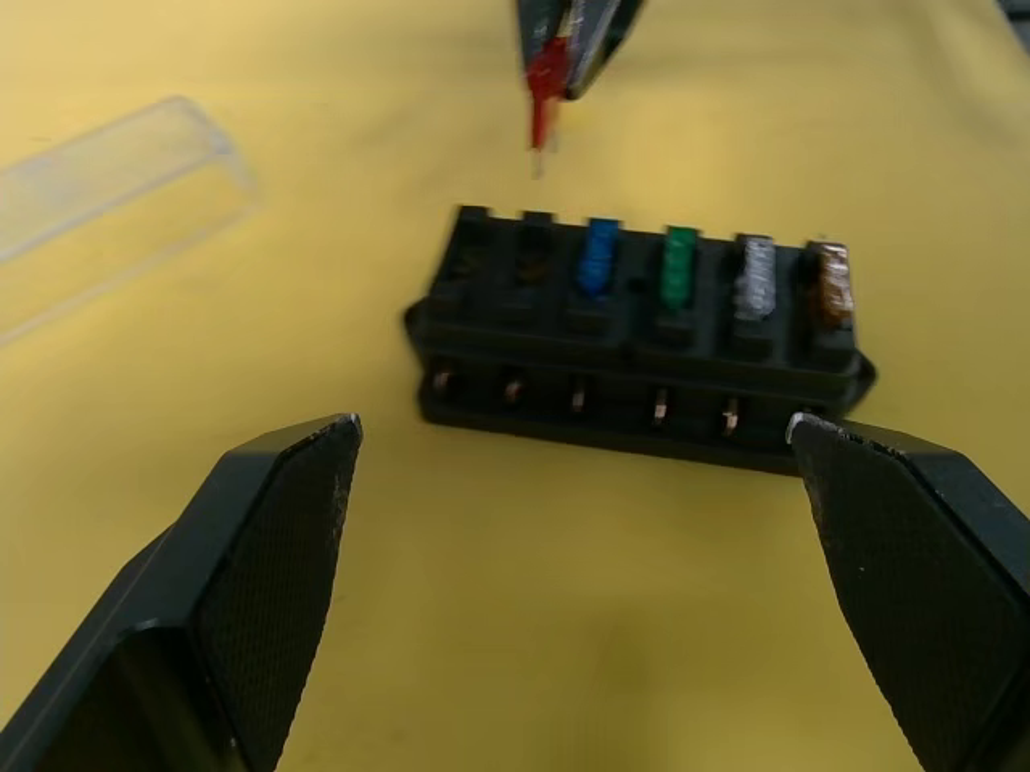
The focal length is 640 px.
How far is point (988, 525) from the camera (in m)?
0.064
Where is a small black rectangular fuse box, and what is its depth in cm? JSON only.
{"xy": [678, 344], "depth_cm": 14.1}
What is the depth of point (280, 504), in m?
0.071
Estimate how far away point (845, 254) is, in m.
0.145
